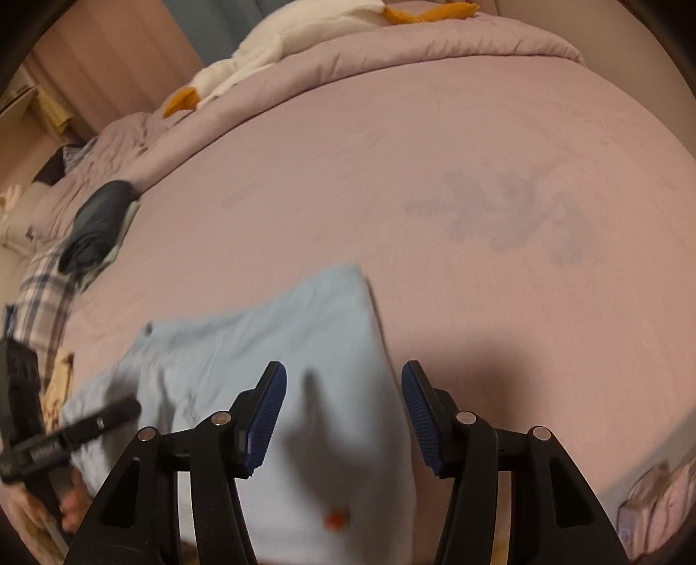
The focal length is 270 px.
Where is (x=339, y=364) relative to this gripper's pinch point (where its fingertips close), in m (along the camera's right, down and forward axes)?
(-0.005, 0.001, 0.021)

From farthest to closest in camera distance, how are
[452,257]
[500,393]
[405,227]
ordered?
1. [405,227]
2. [452,257]
3. [500,393]

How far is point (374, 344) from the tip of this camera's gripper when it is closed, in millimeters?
27

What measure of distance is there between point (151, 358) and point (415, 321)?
0.246 m

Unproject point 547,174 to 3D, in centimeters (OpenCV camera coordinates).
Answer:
(18.3, -11.4, 17.6)

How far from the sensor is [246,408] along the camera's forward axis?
83 millimetres

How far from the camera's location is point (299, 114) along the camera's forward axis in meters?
0.376

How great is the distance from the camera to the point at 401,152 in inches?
9.53

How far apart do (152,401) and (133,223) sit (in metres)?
0.495

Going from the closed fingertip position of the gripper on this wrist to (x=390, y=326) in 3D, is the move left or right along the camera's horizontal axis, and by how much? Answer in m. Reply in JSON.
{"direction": "right", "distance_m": 0.026}

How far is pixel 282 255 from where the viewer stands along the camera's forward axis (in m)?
0.227

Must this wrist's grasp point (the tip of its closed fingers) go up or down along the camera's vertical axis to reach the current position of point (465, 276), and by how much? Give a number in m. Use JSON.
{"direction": "up", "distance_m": 0.051}

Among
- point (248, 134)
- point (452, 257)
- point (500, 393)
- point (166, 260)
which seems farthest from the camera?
point (248, 134)

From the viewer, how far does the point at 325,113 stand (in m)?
0.346

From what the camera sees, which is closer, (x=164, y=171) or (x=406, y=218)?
(x=406, y=218)

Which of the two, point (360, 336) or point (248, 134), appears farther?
point (248, 134)

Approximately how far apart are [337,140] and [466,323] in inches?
10.47

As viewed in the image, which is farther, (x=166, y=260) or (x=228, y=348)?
(x=166, y=260)

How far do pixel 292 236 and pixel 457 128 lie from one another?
216mm

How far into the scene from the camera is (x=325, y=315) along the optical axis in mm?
168

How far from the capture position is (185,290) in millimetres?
257

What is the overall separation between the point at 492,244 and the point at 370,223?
96 millimetres

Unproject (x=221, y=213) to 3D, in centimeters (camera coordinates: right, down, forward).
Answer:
(-15.9, -10.8, 30.1)

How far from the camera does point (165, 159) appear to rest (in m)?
0.465

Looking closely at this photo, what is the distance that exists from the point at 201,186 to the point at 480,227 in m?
0.416

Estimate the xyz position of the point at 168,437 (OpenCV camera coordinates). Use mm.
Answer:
(-59, 45, 65)

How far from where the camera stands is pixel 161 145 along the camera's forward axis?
0.463 m
